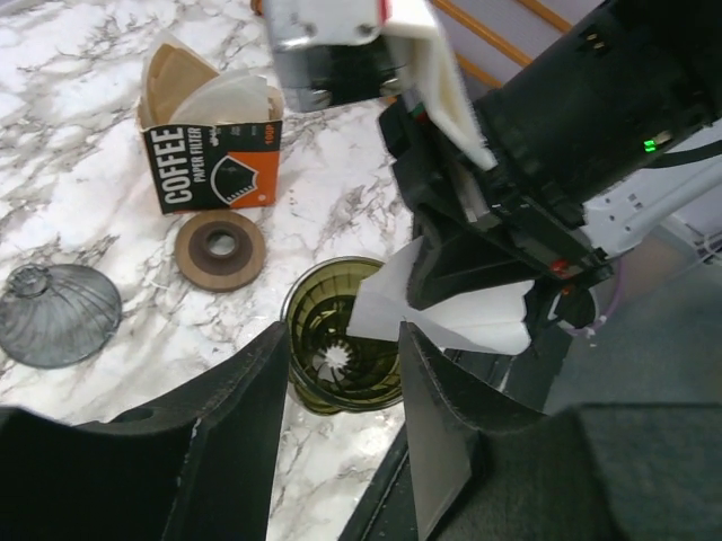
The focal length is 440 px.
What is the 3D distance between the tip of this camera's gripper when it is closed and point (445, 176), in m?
0.063

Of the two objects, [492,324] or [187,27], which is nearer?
[492,324]

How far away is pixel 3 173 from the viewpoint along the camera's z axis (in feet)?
1.575

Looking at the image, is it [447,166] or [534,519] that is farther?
[447,166]

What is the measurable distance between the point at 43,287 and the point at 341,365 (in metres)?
0.258

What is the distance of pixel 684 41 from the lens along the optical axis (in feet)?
0.409

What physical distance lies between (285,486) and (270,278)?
0.729 ft

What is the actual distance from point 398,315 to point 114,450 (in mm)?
216

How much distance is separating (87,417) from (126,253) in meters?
0.174

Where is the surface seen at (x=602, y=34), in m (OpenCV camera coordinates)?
(0.077, -0.078, 0.141)

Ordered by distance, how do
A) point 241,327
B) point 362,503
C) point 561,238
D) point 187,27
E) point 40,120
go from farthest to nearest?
point 187,27 → point 40,120 → point 241,327 → point 362,503 → point 561,238

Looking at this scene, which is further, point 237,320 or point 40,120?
point 40,120

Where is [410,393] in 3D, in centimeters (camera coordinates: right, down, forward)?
(1.2, 3.0, 11.4)

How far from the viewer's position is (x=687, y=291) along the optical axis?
0.701m

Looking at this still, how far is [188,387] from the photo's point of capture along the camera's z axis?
9.1 centimetres

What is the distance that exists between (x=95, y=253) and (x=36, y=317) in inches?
3.32

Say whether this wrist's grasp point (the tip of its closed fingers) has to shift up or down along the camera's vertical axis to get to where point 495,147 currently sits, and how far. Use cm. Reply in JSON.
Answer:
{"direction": "up", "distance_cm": 6.4}

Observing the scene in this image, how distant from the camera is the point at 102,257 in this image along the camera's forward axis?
472 mm

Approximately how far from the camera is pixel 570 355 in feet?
1.925

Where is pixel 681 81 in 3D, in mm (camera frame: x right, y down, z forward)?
(97, -59, 133)

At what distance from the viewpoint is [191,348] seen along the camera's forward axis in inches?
18.08

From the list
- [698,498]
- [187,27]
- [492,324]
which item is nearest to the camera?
[698,498]

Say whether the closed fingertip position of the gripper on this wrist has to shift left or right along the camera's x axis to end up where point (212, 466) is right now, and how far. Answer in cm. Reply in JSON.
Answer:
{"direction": "left", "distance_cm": 1.8}

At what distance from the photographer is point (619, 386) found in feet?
1.929

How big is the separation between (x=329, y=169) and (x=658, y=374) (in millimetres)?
541

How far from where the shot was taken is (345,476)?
0.450 metres

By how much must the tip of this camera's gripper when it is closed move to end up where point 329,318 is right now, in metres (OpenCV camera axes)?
(-0.020, 0.014, 0.193)
